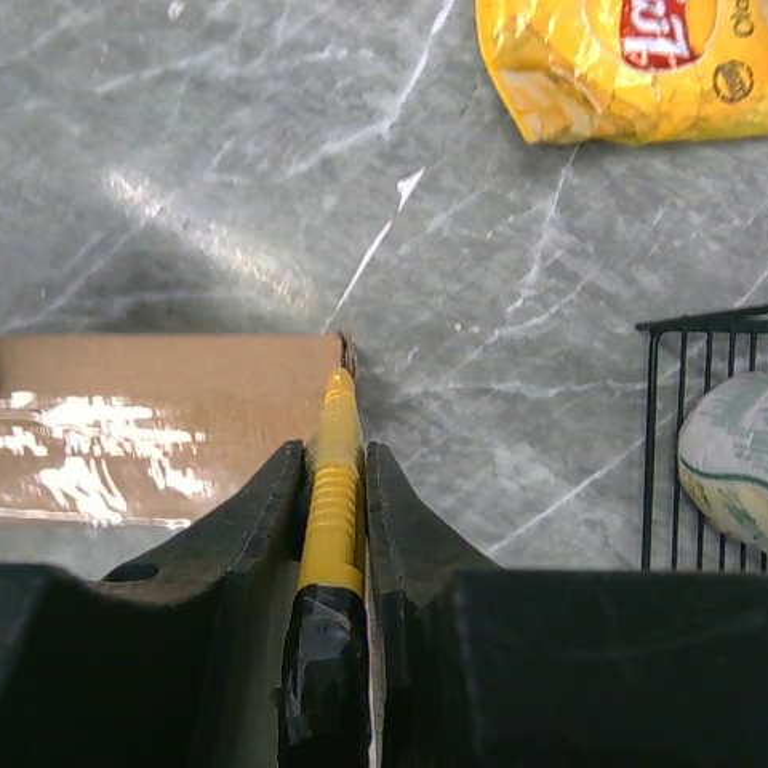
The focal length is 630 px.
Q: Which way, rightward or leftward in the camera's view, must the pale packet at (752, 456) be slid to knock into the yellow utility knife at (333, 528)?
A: leftward
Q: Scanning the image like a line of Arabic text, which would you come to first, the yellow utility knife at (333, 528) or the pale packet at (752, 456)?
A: the pale packet
